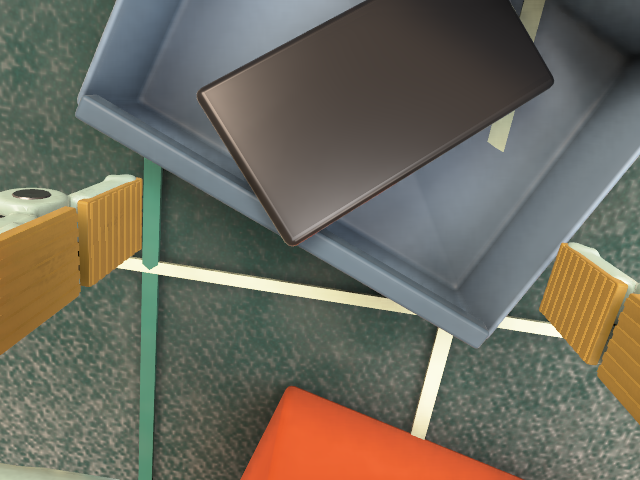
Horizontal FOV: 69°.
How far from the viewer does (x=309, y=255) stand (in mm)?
286

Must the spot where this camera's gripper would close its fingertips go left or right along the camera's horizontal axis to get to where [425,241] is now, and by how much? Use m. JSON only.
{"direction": "right", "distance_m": 0.051}

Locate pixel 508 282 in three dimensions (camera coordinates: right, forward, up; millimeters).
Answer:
(94, 232, -21)

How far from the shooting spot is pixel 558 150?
0.25 m

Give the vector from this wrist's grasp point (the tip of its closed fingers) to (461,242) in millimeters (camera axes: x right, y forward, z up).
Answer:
(72, 72, 1)

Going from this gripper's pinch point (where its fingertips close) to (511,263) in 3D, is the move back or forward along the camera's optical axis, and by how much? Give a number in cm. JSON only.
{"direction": "forward", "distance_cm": 3.9}

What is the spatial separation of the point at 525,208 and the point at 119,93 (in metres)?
0.22

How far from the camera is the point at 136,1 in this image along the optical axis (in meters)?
0.20

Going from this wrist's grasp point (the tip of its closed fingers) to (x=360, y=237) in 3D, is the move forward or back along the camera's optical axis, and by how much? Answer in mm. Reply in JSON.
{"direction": "forward", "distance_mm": 67}

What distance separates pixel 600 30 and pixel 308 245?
0.18m

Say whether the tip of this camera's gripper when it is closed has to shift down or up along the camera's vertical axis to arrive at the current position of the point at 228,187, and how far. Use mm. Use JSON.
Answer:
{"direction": "up", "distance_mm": 25}

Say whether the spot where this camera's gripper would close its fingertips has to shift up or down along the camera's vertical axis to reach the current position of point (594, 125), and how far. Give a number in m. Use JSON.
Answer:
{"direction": "up", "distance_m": 0.061}

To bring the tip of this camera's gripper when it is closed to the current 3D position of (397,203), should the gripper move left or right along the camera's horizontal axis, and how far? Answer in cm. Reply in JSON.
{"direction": "right", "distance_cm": 3.4}

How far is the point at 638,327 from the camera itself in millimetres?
141

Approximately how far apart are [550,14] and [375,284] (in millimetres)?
163

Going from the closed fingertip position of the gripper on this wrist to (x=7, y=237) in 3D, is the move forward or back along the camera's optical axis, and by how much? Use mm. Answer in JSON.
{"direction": "back", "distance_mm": 79}

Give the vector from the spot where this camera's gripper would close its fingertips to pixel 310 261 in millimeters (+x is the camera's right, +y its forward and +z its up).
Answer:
(-17, 87, -11)

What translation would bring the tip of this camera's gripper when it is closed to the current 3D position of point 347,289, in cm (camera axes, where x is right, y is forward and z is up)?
(0.6, 9.2, -2.9)

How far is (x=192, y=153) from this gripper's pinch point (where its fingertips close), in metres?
0.08

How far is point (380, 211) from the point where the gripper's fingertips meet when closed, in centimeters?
7.5
